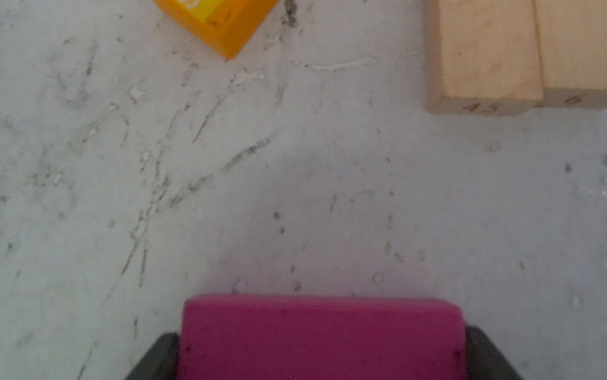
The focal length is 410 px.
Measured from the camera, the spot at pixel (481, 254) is 4 inches away.
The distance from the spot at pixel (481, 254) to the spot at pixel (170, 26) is 4 inches.
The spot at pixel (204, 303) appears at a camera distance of 4 inches.
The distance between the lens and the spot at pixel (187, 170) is 4 inches.
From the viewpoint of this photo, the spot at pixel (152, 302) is 4 inches away.
